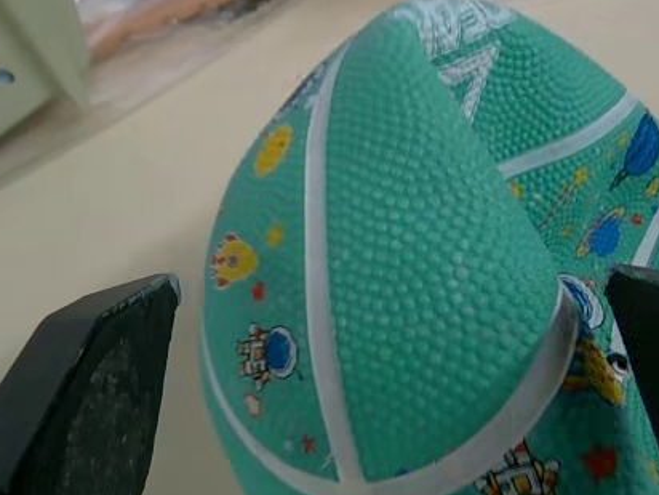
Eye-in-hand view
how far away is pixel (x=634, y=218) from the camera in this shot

roughly 16.1 centimetres

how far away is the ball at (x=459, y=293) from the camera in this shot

roughly 8.8 centimetres

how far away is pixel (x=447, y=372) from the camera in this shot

roughly 8.9 centimetres

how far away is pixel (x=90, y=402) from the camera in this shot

roughly 6.7 centimetres

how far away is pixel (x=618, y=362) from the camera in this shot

roughly 9.8 centimetres

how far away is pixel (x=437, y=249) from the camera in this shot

roughly 9.0 centimetres

